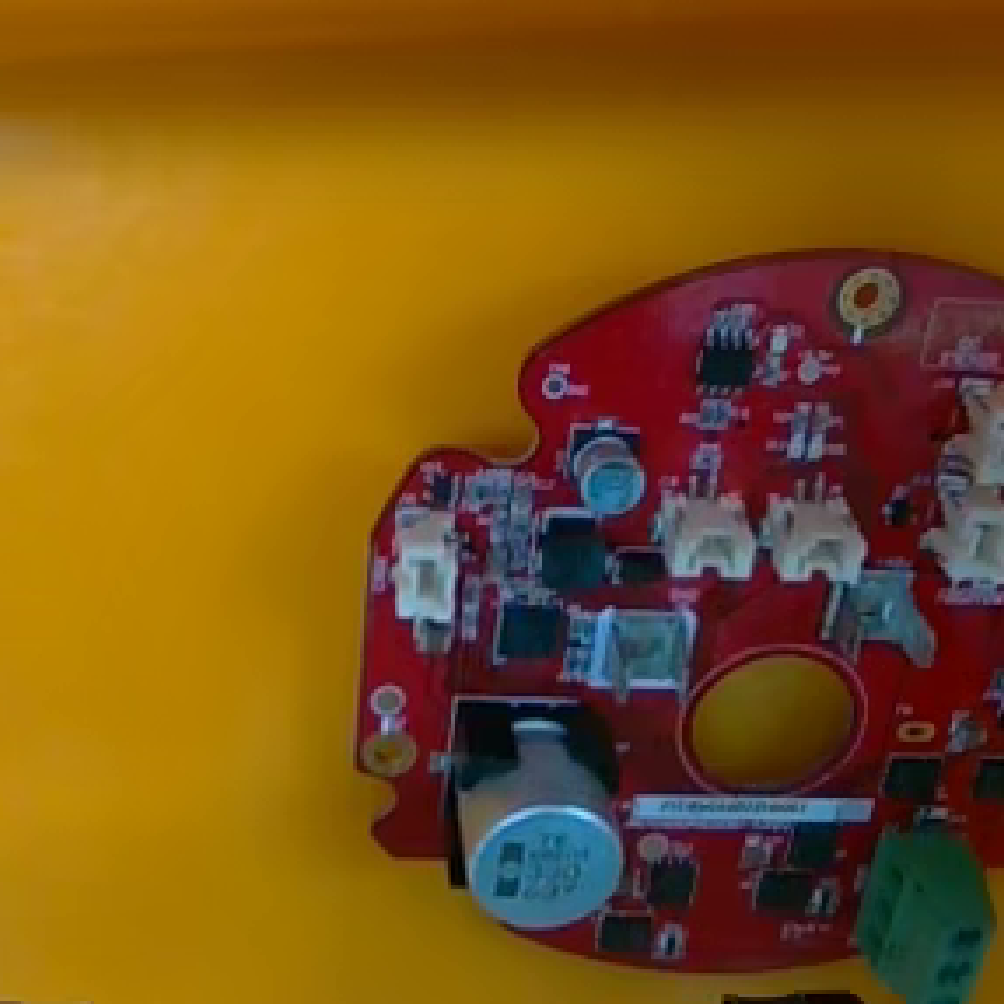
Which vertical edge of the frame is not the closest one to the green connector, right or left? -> Left.
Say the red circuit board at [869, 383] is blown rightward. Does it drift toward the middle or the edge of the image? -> The edge.
